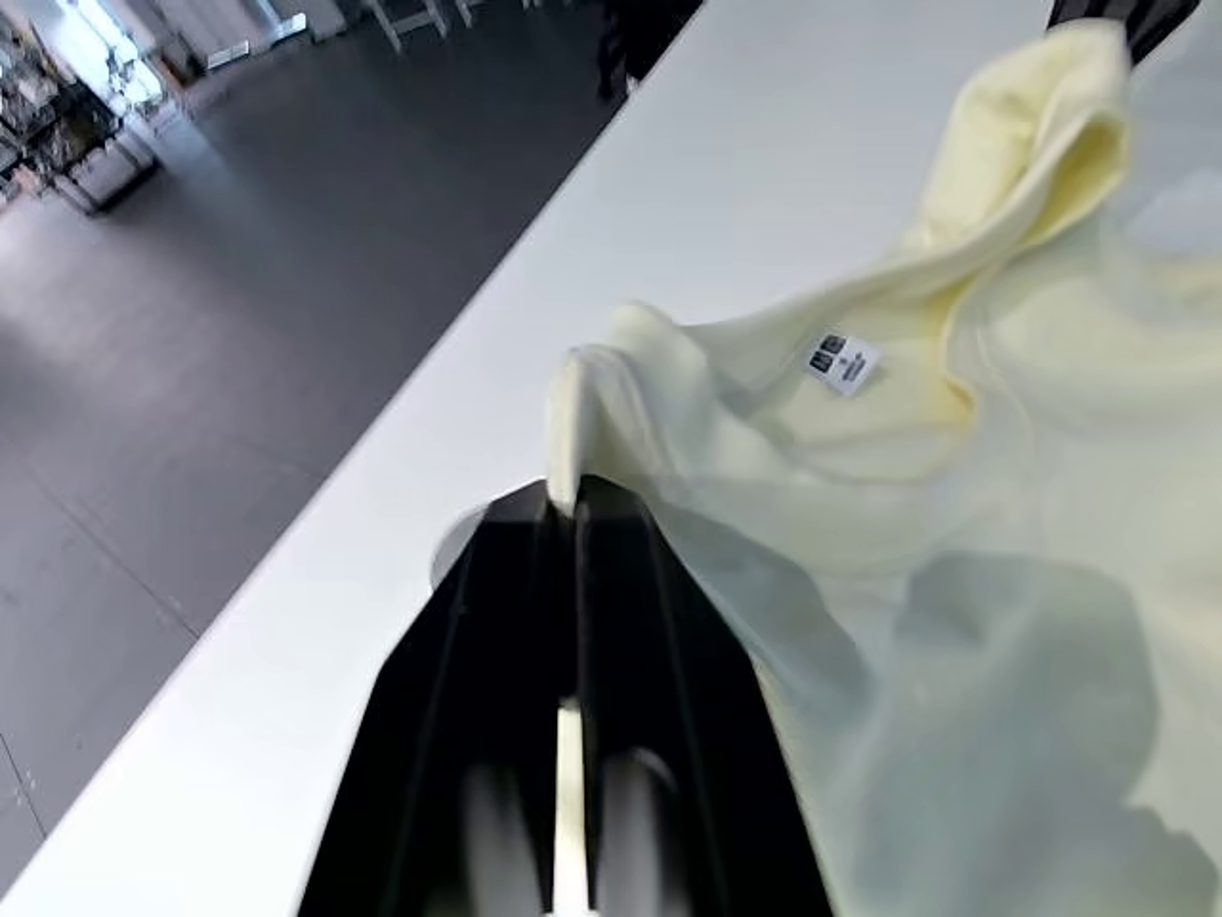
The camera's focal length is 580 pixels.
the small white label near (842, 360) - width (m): 0.021
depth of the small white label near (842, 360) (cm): 19.9
